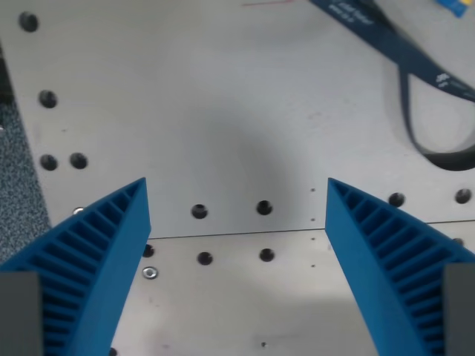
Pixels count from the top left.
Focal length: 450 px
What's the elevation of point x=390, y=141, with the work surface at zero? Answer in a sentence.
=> It's 0.000 metres up.
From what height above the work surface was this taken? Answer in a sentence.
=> It's 0.428 metres up.
